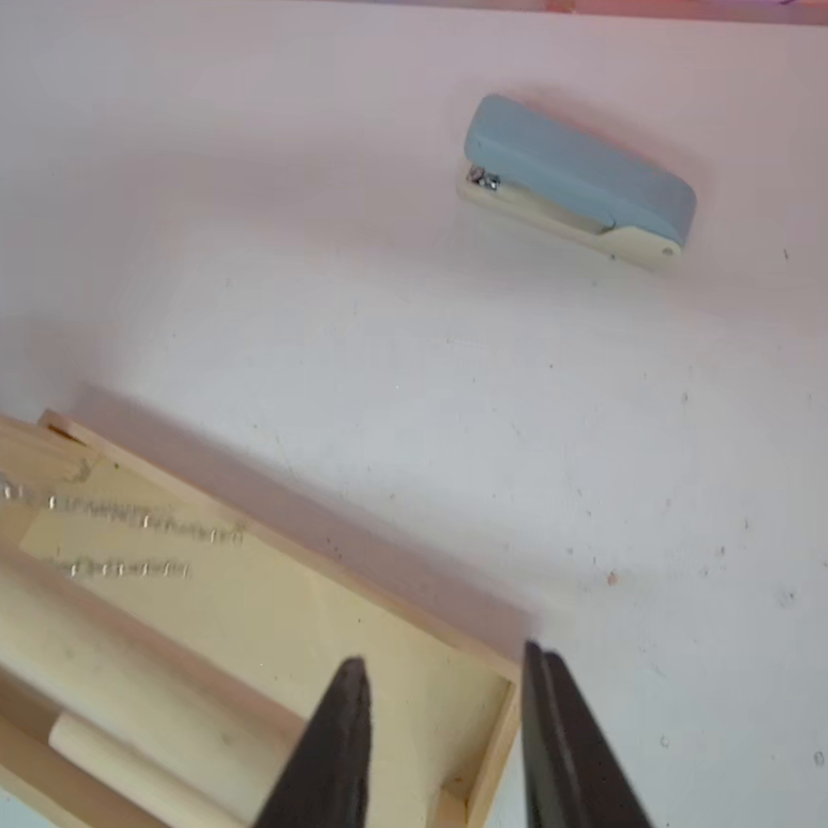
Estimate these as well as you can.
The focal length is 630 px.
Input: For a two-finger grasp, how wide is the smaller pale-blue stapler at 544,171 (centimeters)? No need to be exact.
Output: I'd put it at 6 centimeters.
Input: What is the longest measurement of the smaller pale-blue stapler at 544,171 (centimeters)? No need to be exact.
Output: Around 14 centimeters, longest side.
